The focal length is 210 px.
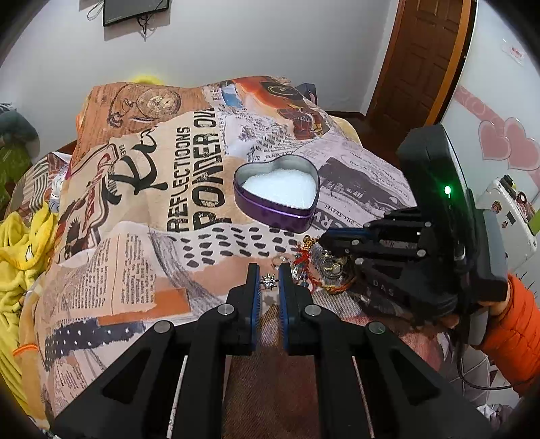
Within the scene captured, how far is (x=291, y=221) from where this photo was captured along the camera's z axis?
0.697 feet

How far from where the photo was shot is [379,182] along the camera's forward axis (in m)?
0.29

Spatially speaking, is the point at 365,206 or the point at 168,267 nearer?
the point at 168,267

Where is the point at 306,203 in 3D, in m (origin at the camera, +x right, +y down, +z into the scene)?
(0.038, -0.015, 0.214)

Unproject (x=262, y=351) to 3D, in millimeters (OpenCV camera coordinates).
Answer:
(-6, 91, 120)

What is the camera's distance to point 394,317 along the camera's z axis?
0.488 feet

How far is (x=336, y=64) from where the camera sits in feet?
4.53

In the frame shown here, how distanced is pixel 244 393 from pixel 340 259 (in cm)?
14.7

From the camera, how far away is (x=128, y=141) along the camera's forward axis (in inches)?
13.87

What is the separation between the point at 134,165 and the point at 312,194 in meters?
0.24

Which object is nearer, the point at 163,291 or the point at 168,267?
the point at 163,291

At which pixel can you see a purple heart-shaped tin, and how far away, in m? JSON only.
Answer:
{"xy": [277, 196], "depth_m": 0.227}

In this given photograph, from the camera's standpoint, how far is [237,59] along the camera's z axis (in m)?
1.09

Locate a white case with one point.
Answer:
(506, 220)

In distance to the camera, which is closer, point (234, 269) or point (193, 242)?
point (234, 269)

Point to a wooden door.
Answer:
(419, 68)

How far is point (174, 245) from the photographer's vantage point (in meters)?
0.18

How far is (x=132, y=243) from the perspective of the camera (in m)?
0.15

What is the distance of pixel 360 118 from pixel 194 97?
2.02 metres
